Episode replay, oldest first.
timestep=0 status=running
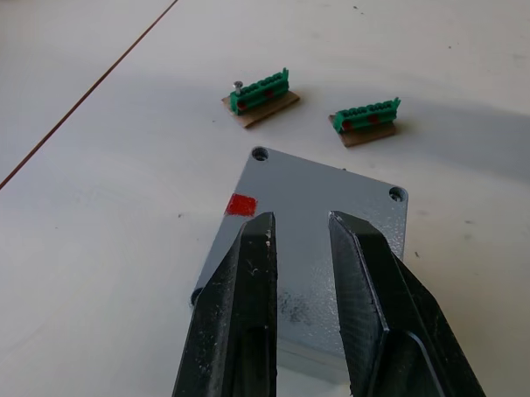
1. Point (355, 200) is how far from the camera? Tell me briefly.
Roughly 0.149 m.
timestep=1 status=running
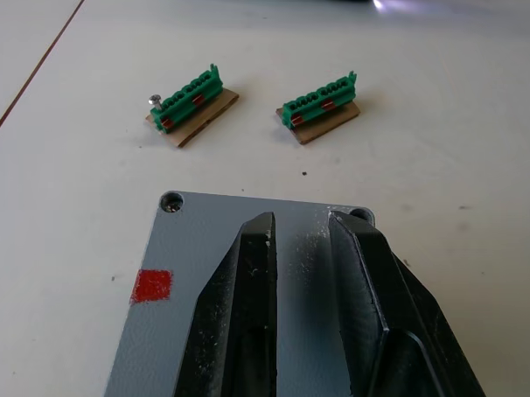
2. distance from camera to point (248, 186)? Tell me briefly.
Estimated at 0.184 m.
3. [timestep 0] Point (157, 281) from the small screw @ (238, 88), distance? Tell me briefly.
About 0.132 m, straight-line.
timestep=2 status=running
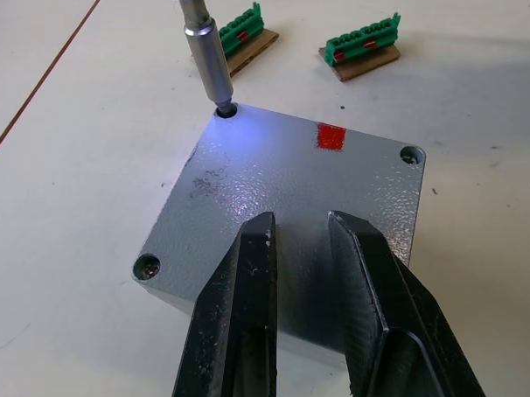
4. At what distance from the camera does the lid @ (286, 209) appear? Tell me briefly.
Close to 0.108 m.
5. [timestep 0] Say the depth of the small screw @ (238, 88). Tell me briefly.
Estimated at 0.229 m.
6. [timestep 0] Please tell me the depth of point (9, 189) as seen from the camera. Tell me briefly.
0.195 m or so.
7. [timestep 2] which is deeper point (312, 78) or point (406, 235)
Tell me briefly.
That's point (312, 78).
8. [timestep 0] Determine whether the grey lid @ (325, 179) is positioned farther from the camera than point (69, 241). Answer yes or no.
no
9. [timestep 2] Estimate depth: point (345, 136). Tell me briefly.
0.120 m from the camera.
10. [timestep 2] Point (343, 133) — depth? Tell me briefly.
Looks like 0.120 m.
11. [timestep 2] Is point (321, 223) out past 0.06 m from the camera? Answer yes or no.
yes
